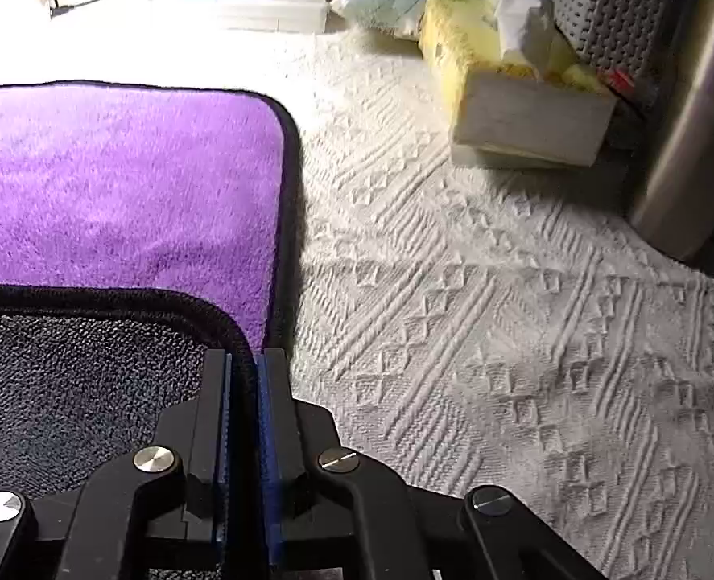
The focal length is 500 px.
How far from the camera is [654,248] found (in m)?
0.271

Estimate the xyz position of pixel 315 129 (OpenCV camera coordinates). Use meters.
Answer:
(-0.023, -0.094, 0.282)

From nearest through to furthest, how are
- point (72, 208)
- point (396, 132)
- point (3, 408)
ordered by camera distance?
point (3, 408), point (72, 208), point (396, 132)

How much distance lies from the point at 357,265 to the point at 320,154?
0.272 feet

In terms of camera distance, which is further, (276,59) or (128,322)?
(276,59)

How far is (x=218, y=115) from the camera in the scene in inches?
10.61

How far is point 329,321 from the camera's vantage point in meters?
0.200

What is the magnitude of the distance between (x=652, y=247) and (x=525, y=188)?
0.093 metres

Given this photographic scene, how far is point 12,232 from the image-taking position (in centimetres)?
18.5

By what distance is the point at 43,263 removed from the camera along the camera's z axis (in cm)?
18.0

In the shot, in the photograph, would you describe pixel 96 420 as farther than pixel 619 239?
No

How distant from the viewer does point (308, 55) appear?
1.143ft

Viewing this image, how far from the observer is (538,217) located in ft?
0.875

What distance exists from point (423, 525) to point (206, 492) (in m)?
0.036

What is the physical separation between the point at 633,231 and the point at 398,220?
161 millimetres

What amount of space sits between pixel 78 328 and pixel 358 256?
128 mm

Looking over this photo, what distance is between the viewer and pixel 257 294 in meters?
0.194

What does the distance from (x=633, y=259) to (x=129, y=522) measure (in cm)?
28.3

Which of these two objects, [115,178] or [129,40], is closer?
[115,178]

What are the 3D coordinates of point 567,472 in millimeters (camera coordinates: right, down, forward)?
(85, 72, 173)

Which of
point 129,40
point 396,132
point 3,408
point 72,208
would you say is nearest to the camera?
point 3,408

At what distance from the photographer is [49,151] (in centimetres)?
22.4

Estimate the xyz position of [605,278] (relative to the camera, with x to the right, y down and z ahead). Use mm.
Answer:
(136, -2, 245)
